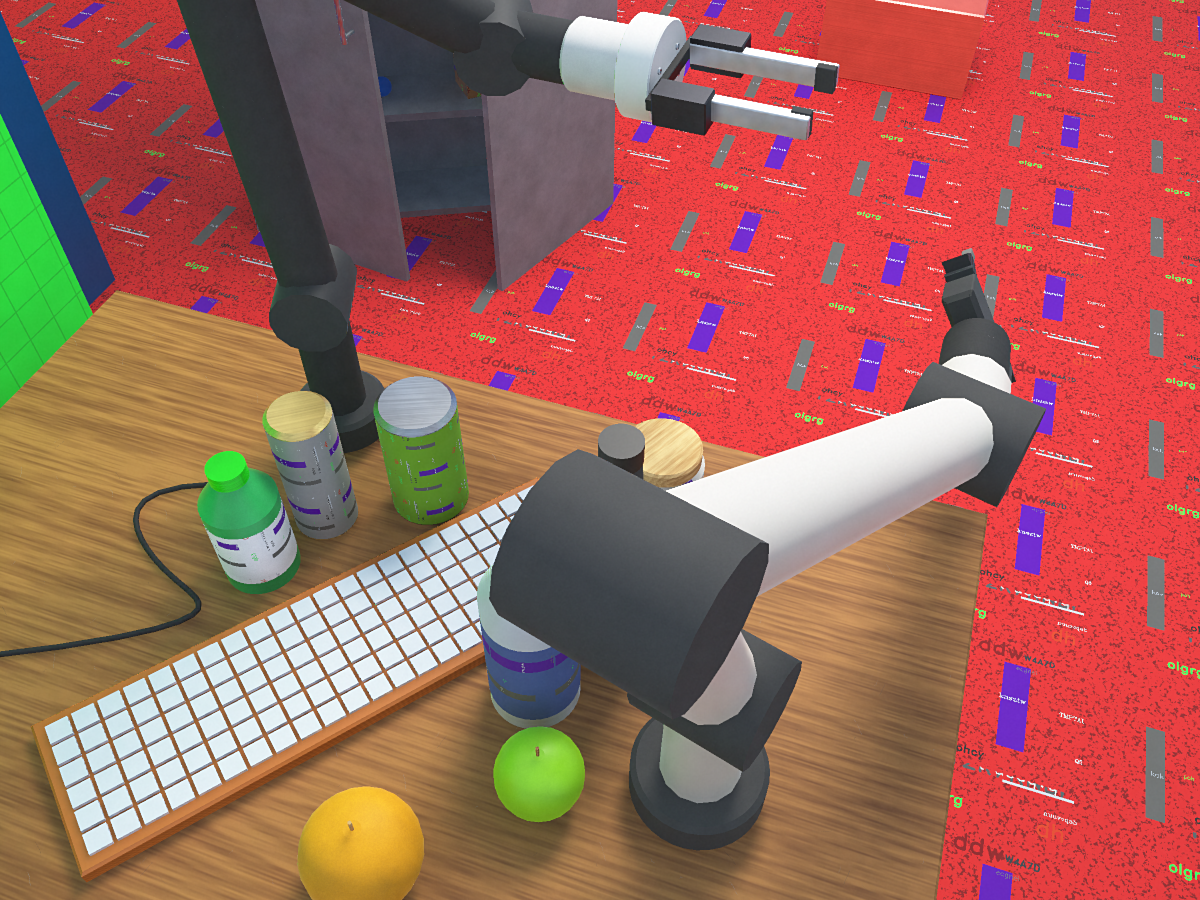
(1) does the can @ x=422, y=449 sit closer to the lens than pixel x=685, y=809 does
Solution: No.
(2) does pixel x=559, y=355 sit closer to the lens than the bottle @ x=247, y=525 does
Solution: No.
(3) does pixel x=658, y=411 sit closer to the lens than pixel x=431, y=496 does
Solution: No.
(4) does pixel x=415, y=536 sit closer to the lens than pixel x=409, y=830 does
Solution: No.
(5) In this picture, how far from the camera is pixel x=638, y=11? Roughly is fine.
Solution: Pixel x=638, y=11 sits about 3.24 meters away.
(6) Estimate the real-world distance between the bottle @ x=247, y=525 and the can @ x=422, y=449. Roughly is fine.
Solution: roughly 0.14 meters
